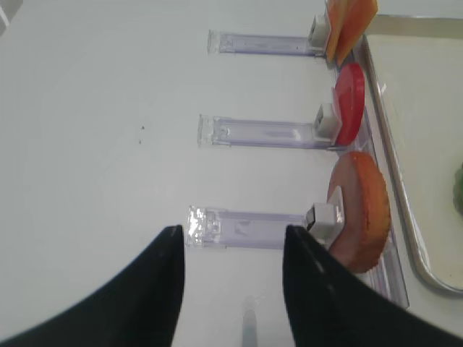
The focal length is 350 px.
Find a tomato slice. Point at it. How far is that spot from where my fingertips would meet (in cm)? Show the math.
Where the fingertips would meet: pixel (235, 239), depth ~ 12.1 cm
Tomato slice: pixel (349, 90), depth ~ 33.5 cm
Ahead = object depth - fingertip depth = 33.5 - 12.1 = 21.4 cm
Right of the fingertips ~ 10.9 cm
Down from the fingertips ~ -9.2 cm
Total distance = sqrt(ahead**2 + right**2 + down**2) = sqrt(21.4**2 + 10.9**2 + (-9.2)**2) = 25.7 cm
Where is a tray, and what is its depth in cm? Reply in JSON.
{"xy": [418, 100], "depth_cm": 42.5}
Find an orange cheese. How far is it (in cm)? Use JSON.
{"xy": [362, 11], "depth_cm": 38.0}
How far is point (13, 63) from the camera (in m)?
0.439
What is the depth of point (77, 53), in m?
0.455
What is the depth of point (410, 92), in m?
0.431
